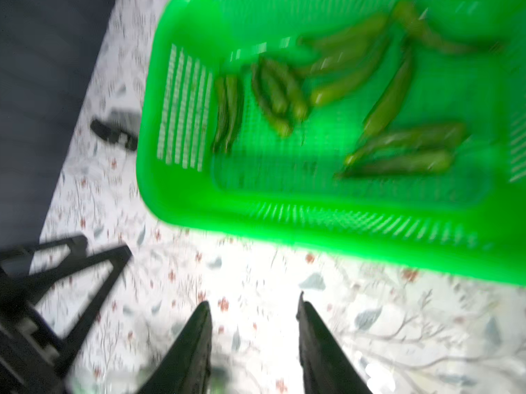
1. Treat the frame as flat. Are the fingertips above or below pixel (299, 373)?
Above
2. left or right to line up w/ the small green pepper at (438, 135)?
Right
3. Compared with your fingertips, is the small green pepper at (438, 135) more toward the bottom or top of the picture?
Top
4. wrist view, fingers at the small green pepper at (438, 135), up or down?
Up
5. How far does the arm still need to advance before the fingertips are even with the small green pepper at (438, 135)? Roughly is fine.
Approx. 151 millimeters
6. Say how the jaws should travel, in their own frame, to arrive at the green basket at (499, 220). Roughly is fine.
Right by 195 millimeters; down by 22 millimeters; forward by 95 millimeters
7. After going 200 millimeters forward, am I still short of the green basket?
No
